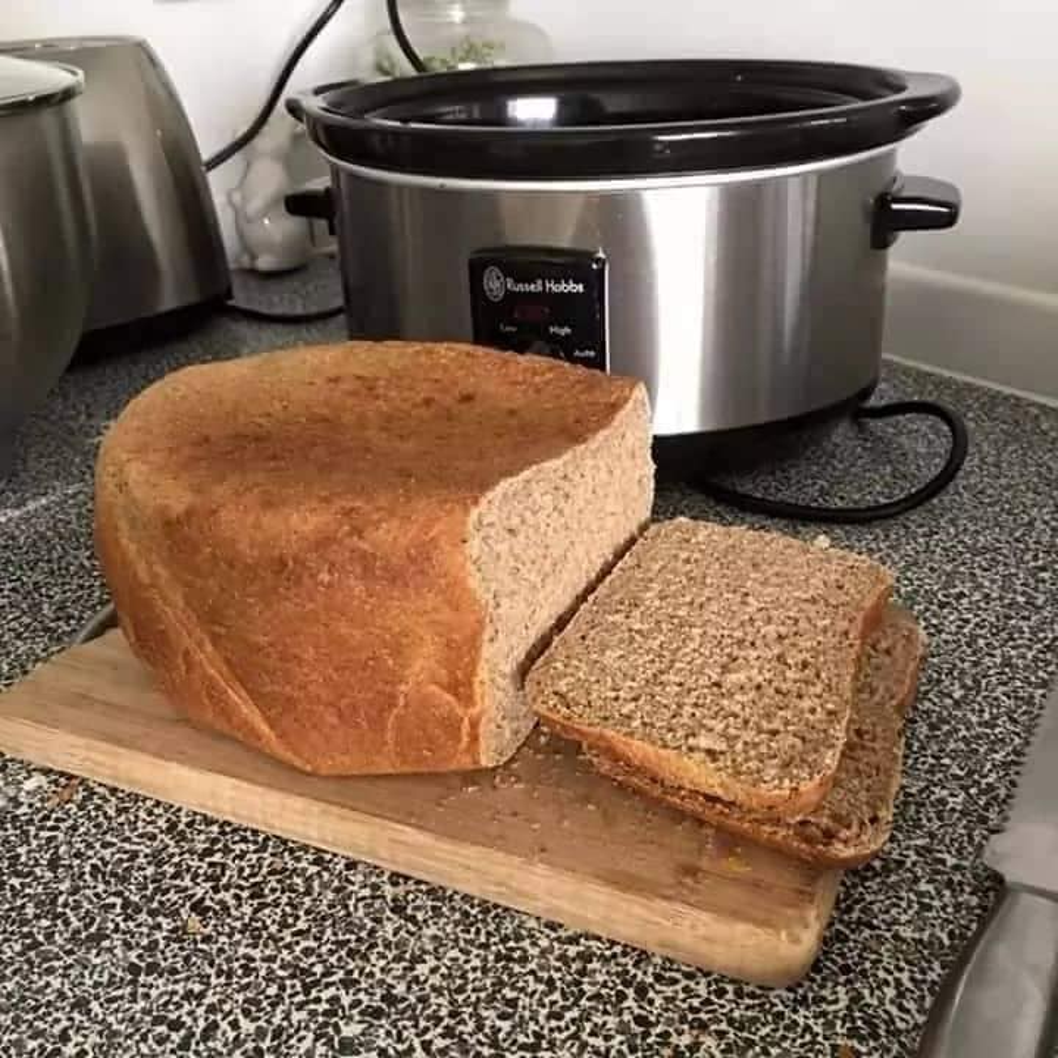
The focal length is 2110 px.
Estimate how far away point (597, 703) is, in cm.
90.6
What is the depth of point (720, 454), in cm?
112.9
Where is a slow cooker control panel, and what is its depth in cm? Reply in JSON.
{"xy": [541, 303], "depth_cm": 108.2}
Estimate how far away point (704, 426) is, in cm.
111.4
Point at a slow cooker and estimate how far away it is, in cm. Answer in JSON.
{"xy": [638, 219], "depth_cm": 106.0}
